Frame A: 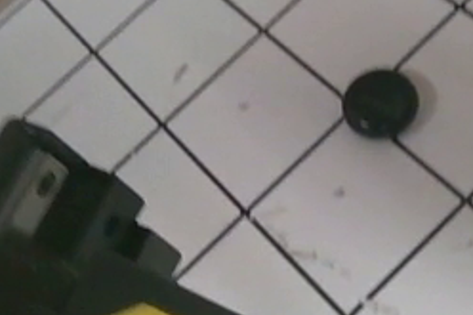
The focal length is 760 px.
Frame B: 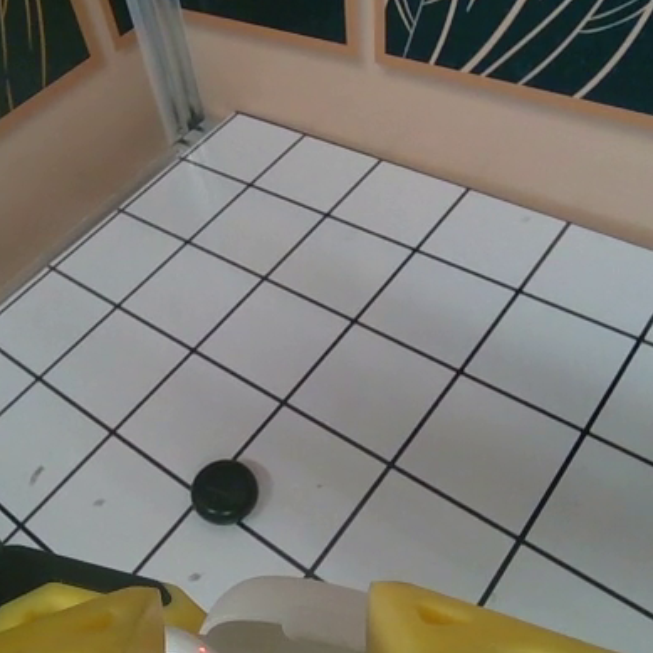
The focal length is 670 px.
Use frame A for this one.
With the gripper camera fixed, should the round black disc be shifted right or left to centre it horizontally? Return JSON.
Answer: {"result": "left"}
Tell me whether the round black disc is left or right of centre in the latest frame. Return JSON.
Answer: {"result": "left"}
